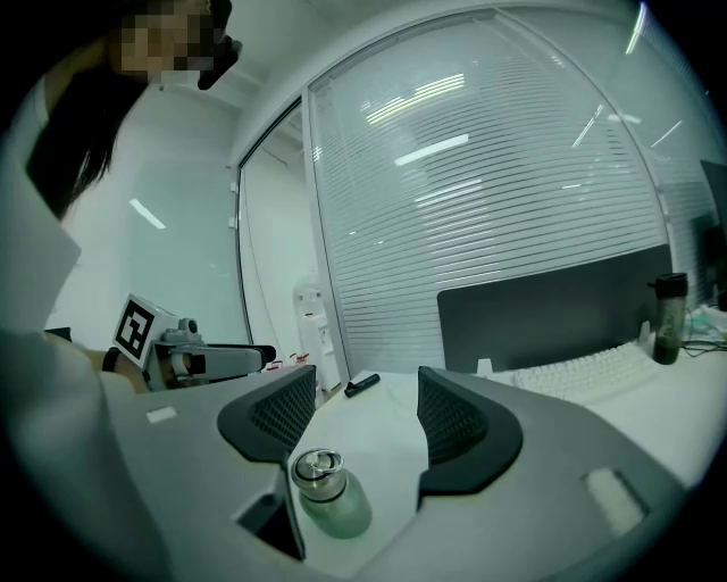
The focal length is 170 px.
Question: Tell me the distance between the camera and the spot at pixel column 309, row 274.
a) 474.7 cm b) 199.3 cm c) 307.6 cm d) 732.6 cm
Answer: b) 199.3 cm

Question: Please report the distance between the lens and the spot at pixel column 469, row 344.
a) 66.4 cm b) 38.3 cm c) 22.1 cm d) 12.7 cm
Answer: b) 38.3 cm

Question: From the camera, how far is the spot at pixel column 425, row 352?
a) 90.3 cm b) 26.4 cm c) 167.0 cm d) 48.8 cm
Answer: d) 48.8 cm

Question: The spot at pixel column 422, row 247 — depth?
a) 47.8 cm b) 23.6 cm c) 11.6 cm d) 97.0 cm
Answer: a) 47.8 cm

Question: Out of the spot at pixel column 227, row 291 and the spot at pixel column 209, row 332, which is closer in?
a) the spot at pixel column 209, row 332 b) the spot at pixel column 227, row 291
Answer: a) the spot at pixel column 209, row 332

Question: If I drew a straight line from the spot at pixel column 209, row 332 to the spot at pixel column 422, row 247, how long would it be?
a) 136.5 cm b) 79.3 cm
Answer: a) 136.5 cm

